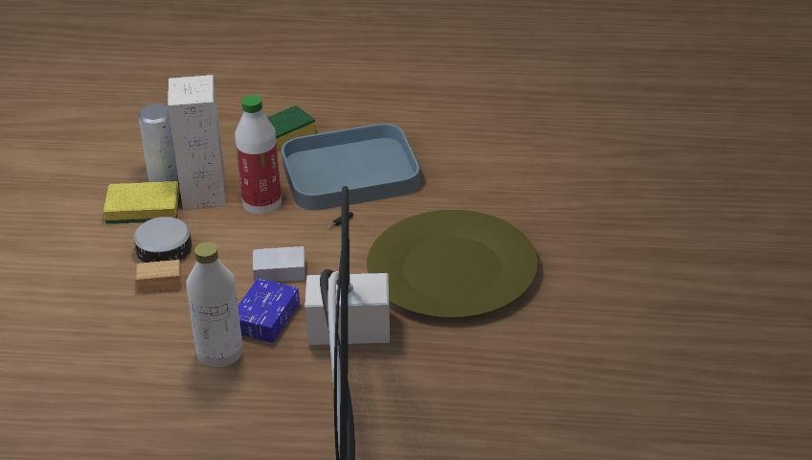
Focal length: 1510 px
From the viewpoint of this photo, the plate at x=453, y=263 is 7.4 ft away.
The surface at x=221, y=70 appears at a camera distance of 8.9 ft.
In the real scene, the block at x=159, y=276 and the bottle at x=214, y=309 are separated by 0.7 ft, point to point.
